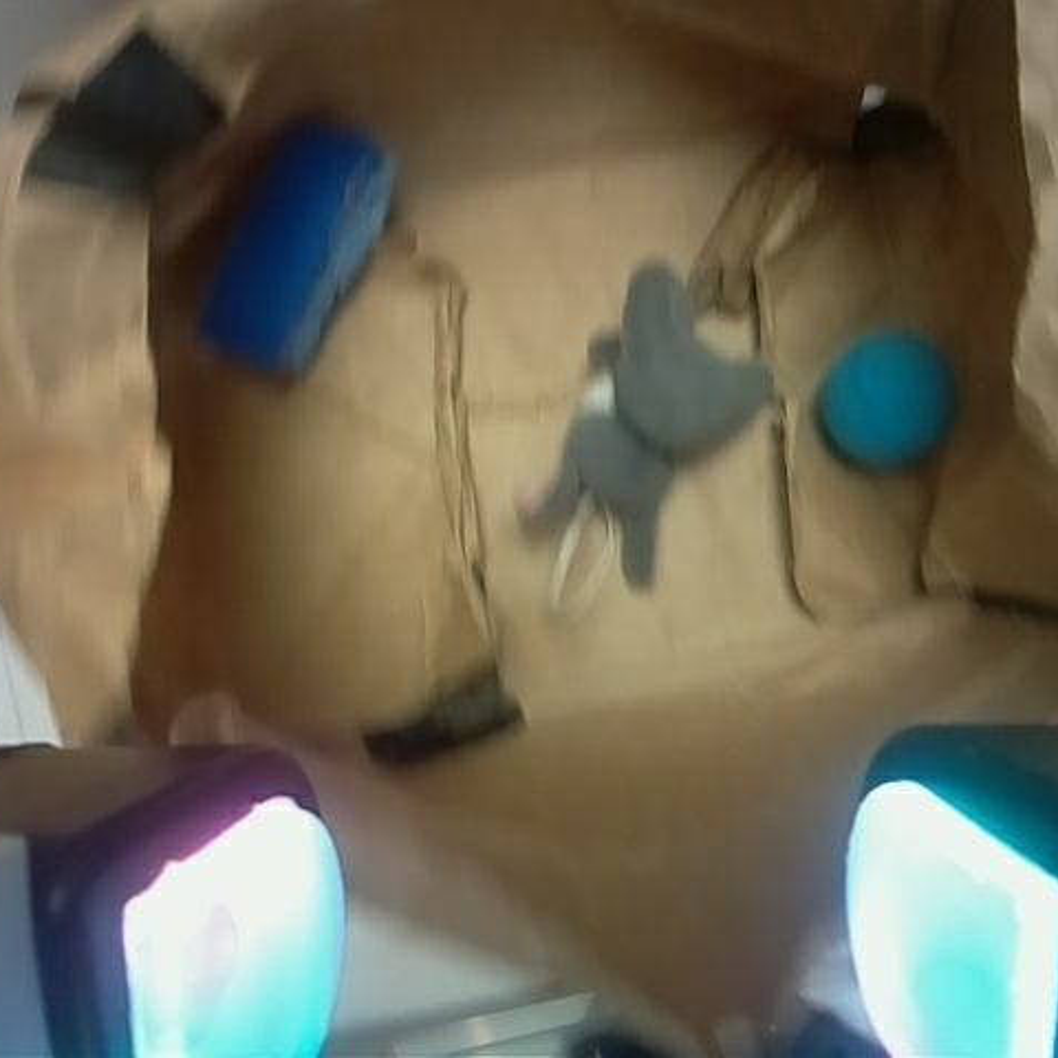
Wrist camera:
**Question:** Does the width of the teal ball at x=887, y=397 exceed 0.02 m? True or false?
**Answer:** True.

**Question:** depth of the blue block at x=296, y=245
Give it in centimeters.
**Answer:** About 20.1 cm.

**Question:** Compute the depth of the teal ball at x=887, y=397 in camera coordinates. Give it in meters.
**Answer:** About 0.215 m.

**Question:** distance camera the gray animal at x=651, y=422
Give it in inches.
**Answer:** About 8.0 in.

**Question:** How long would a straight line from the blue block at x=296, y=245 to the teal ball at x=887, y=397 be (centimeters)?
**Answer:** About 17.7 cm.

